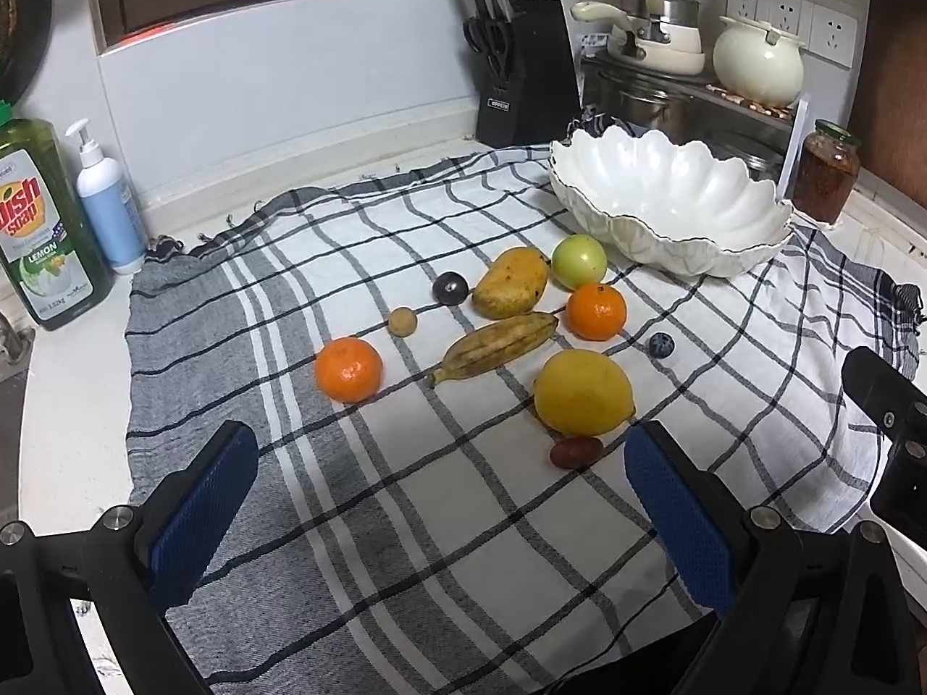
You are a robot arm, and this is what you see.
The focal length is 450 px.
The pump bottle @ (105, 200) is not as close as the lemon to which side edge of the photo, right or left? Right.
If you ran a tape measure from the lens to each object, which of the lemon or the knife block @ (521, 72) would give the smaller reading? The lemon.
Putting the pump bottle @ (105, 200) and the red grape @ (575, 451) in a lunchbox without changing their sideways order in the image, on which side does the pump bottle @ (105, 200) end up: right or left? Left.
Horizontally speaking, is the blueberry between the dark plum and the right edge of the image? Yes.
Would the knife block @ (521, 72) need a longer hook than the mango to pull it in to the camera? Yes.
If the image is given a quarter turn counterclockwise, would the blueberry end up above or below the mango? Above.
